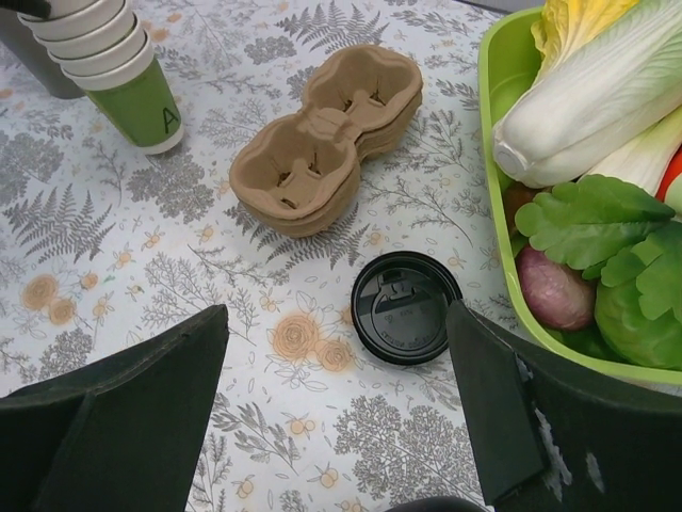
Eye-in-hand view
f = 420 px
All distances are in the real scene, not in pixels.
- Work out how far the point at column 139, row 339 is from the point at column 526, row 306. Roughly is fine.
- 35 cm
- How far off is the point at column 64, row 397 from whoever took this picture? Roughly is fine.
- 7 cm
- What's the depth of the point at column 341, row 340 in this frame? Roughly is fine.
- 38 cm
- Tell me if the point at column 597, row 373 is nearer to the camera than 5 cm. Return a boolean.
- false
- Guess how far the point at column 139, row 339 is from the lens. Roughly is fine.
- 40 cm
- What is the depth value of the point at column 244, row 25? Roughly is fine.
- 58 cm
